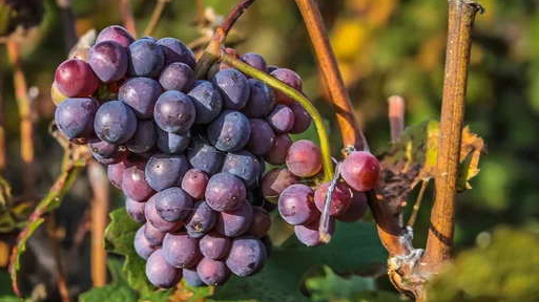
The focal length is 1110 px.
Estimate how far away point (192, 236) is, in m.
0.419
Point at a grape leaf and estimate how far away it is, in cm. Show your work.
Pixel: (423, 160)
Endpoints: (382, 174), (483, 141)
Apparent span = √((483 - 382)² + (174 - 141)²) = 106 px
Actual span ≈ 4.6 cm
Depth = focal length · actual span / apparent span = 1110 · 4.6 / 106 = 48.2 cm
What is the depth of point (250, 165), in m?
0.407
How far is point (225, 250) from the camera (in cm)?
42.0
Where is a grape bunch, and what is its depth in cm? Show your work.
Pixel: (197, 155)
Endpoints: (74, 58), (316, 243)
Apparent span = √((316 - 74)² + (243 - 58)²) = 305 px
Actual span ≈ 11.1 cm
Depth = focal length · actual span / apparent span = 1110 · 11.1 / 305 = 40.4 cm
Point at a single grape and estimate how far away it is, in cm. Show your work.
Pixel: (141, 95)
Endpoints: (128, 79), (152, 116)
Apparent span = √((152 - 128)² + (116 - 79)²) = 44 px
Actual span ≈ 1.6 cm
Depth = focal length · actual span / apparent span = 1110 · 1.6 / 44 = 40.4 cm
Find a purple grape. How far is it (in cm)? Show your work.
Pixel: (229, 131)
Endpoints: (210, 141), (249, 122)
Apparent span = √((249 - 210)² + (141 - 122)²) = 43 px
Actual span ≈ 1.5 cm
Depth = focal length · actual span / apparent span = 1110 · 1.5 / 43 = 38.7 cm
